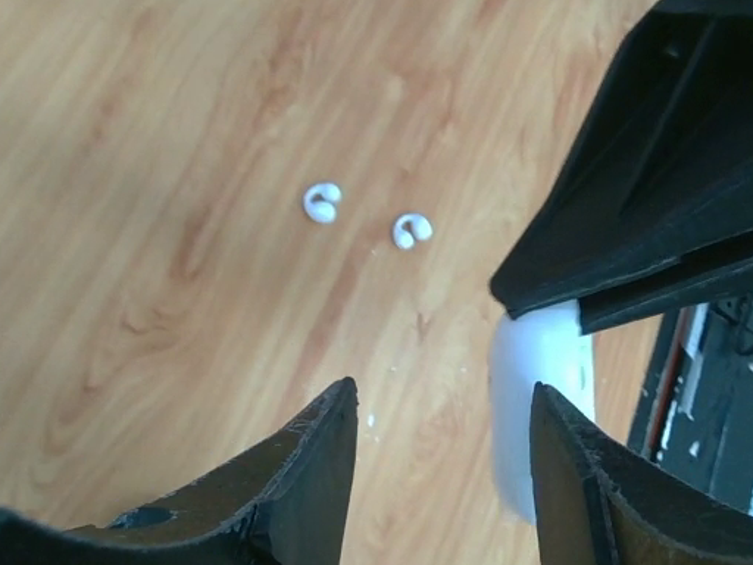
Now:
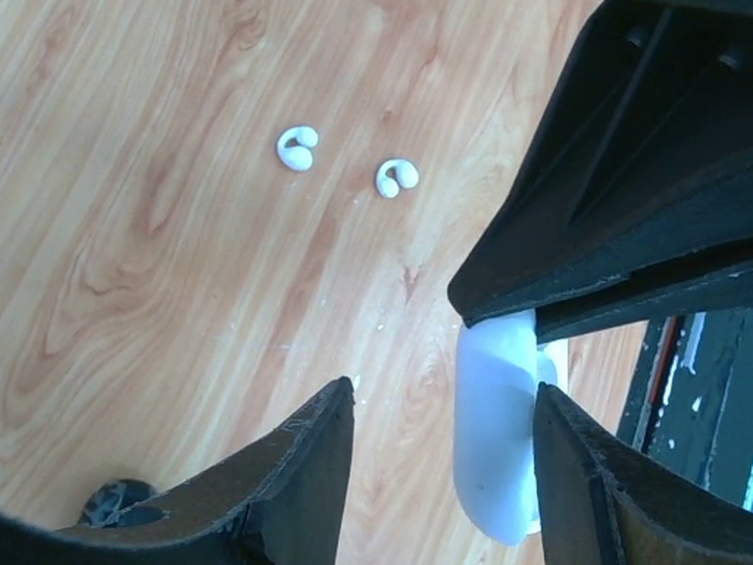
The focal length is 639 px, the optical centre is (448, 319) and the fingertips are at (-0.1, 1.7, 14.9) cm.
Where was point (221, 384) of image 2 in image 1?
[245, 420]
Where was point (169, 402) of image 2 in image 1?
[197, 435]
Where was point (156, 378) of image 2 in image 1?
[186, 412]
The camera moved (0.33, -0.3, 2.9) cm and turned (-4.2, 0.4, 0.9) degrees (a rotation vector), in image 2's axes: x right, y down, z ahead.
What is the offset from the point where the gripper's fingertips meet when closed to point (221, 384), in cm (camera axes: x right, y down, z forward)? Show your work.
Same point in image 1: (245, 420)
Lens distortion: small
Corrected for the turn = (245, 420) rotated by (4.2, -0.4, -0.9) degrees = (243, 376)
Disparity in x = 243 - 221 = 22 px
Pixels from centre = 243 - 448 = -205 px
Depth = (focal length * move right - pixels from centre * move ahead) / disparity = (639 * 0.33 - (-205) * 2.9) / 22 = (210.87 - (-594.5)) / 22 = 805.37 / 22 = 36.6 cm
Right of the camera = (x - centre x) * depth / focal length = (221 - 448) * 36.6 / 639 = -13.0 cm
Down from the camera = (y - centre y) * depth / focal length = (384 - 319) * 36.6 / 639 = 3.7 cm
Offset = (right, down, depth) - fingertips = (-13.0, 3.7, 36.6) - (-0.1, 1.7, 14.9) = (-12.9, 2.0, 21.7) cm
Would the fingertips close on that exact spot? no
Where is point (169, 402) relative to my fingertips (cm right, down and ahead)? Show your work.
Same point in image 1: (197, 435)
Lens distortion: small
Corrected for the turn = (197, 435) rotated by (4.2, -0.4, -0.9) degrees = (196, 391)
Disparity in x = 196 - 169 = 27 px
Pixels from centre = 196 - 448 = -252 px
Depth = (focal length * move right - pixels from centre * move ahead) / disparity = (639 * 0.33 - (-252) * 2.9) / 27 = (210.87 - (-730.8)) / 27 = 941.67 / 27 = 34.9 cm
Right of the camera = (x - centre x) * depth / focal length = (169 - 448) * 34.9 / 639 = -15.2 cm
Down from the camera = (y - centre y) * depth / focal length = (402 - 319) * 34.9 / 639 = 4.5 cm
Offset = (right, down, depth) - fingertips = (-15.2, 4.5, 34.9) - (-0.1, 1.7, 14.9) = (-15.1, 2.8, 20.0) cm
Would the fingertips close on that exact spot? no
